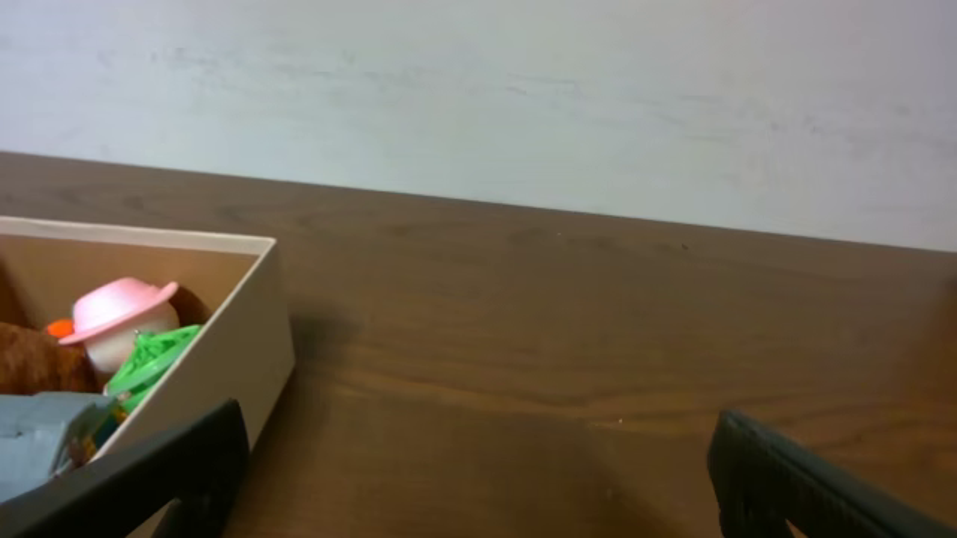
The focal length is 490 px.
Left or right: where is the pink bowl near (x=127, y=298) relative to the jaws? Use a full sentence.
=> With the gripper as reference, the pink bowl sits to the left.
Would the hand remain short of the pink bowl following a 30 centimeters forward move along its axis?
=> No.
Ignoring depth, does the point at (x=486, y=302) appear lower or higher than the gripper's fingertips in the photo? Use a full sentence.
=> The point at (x=486, y=302) is higher in the photo.
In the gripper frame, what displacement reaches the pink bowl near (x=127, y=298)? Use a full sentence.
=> In gripper coordinates, the offset from the fingertips to the pink bowl near (x=127, y=298) is 20.0 centimeters left, 6.0 centimeters down and 17.0 centimeters forward.
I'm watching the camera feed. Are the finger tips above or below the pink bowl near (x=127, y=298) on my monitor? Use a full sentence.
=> The finger tips appear below the pink bowl near (x=127, y=298) in the photo.
